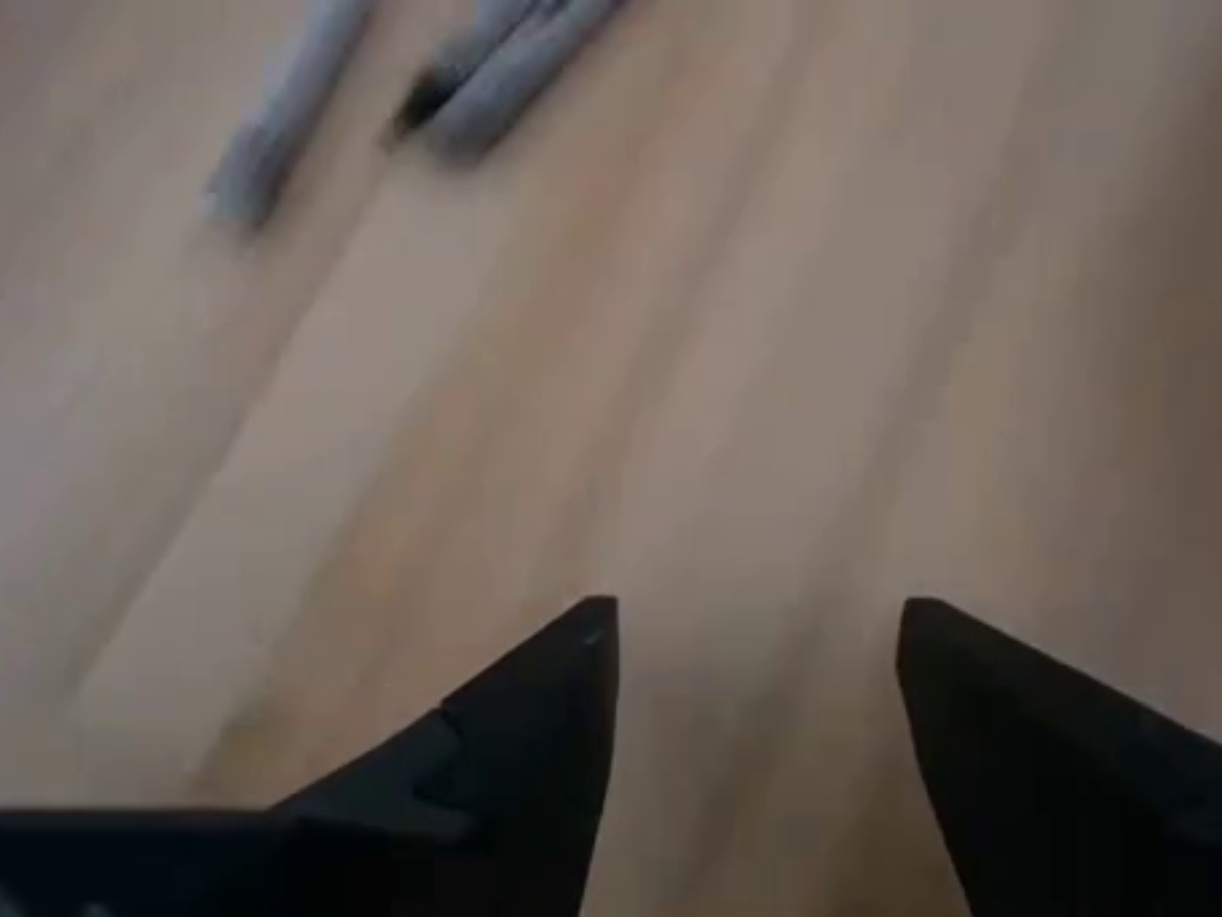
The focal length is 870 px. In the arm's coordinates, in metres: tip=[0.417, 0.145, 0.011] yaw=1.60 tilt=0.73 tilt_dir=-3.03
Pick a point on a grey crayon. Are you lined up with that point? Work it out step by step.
Grey crayon: at (272, 138)
Spot straight below the gripper: (777, 653)
Offset right in the picture ≈ -0.079 m
Offset up in the picture ≈ 0.081 m
Picture right, in the arm's axes = (cos(yaw), sin(yaw)) = (cos(1.60), sin(1.60)) = (-0.029, 1.000)
Picture up, in the arm's axes = (-sin(yaw), cos(yaw)) = (-1.000, -0.029)
Move = offset right × picture right + offset up × picture up = -0.079 × (-0.029, 1.000) + 0.081 × (-1.000, -0.029) = (-0.079, -0.081) m
New position = tip + move = (0.417, 0.145) + (-0.079, -0.081) = (0.338, 0.064) m
Length of the move = √((-0.079)² + (-0.081)²) = 0.113 m
Lined up (within 0.02 m)? 0.113 ≥ 0.02, so no
